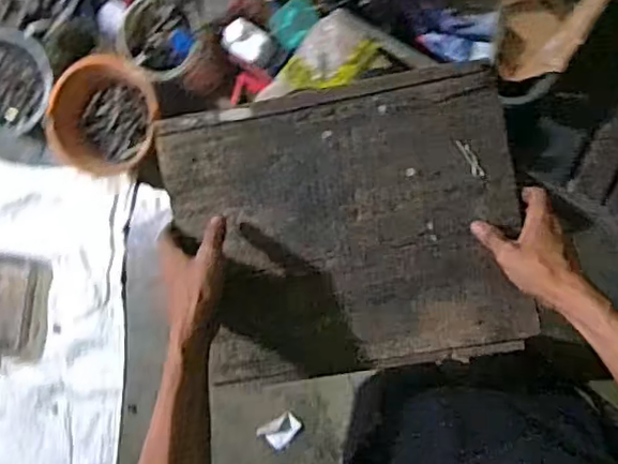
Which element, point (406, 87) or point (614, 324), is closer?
point (614, 324)

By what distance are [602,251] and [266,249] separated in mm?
798

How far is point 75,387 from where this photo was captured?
1.538 metres

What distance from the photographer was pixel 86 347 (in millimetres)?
1536

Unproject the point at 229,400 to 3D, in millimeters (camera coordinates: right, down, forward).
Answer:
(-171, 366, 1415)

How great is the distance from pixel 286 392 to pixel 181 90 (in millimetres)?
697

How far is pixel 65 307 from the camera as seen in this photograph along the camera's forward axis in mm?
1544

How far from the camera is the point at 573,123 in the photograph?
117.9 centimetres

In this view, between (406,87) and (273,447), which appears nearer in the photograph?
(406,87)

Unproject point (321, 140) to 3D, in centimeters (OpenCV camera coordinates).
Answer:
(1.3, -9.2, 65.3)

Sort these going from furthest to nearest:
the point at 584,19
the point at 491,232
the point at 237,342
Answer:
the point at 584,19, the point at 237,342, the point at 491,232

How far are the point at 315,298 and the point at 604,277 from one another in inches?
30.43

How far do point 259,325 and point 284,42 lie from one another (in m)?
0.902

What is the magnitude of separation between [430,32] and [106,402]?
1096 mm

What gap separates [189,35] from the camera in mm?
1356

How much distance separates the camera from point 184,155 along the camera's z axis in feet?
2.221

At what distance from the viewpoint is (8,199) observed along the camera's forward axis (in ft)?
5.303

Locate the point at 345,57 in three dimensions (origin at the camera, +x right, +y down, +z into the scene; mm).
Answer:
(64, -304, 1115)

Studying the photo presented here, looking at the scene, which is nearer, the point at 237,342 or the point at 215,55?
the point at 237,342

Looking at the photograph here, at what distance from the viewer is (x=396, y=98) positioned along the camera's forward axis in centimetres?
63.6

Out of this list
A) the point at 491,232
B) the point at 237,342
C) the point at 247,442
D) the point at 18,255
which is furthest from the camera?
the point at 18,255

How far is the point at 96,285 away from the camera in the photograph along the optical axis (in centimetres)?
153.7

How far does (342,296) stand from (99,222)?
1032 mm
